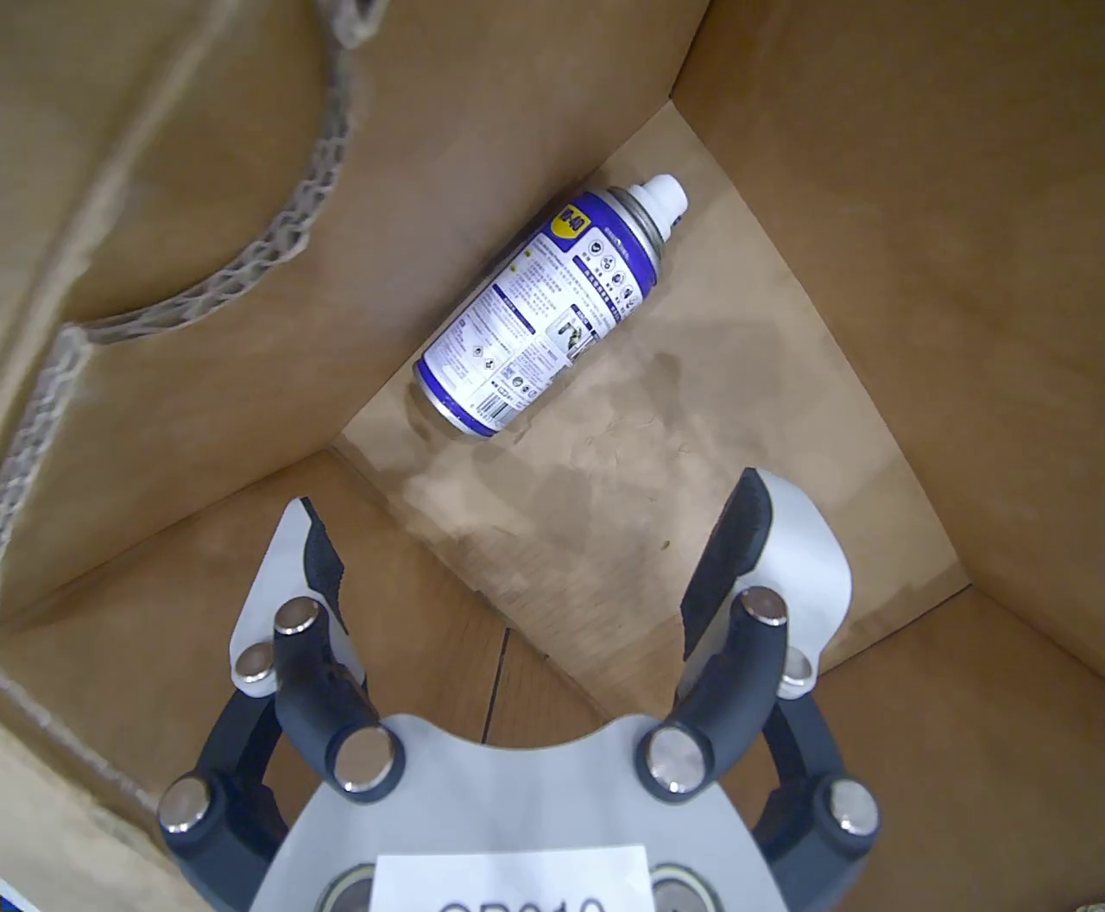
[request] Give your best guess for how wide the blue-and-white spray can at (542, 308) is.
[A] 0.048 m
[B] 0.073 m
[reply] A
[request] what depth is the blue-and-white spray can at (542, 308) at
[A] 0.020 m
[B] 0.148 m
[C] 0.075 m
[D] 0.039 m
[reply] B
